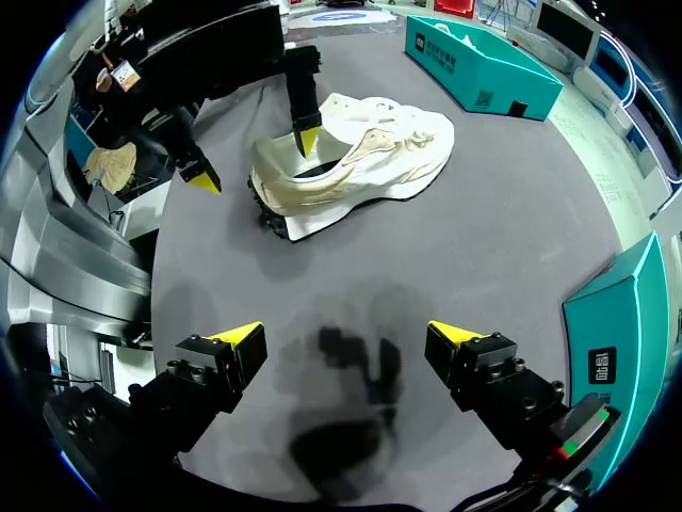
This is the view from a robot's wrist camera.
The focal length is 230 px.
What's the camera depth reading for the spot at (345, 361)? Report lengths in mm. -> 218
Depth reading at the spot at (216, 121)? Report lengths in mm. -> 406
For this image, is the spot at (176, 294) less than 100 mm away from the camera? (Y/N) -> N
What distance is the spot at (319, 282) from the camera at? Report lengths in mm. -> 254
